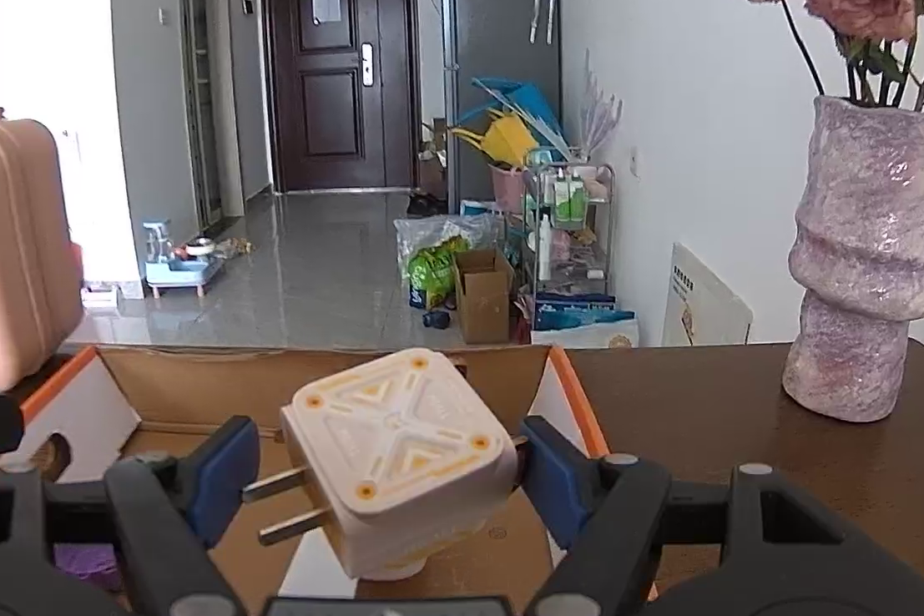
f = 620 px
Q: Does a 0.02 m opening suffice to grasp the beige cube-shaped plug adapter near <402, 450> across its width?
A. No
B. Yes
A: A
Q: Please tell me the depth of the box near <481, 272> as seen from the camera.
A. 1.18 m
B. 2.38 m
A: B
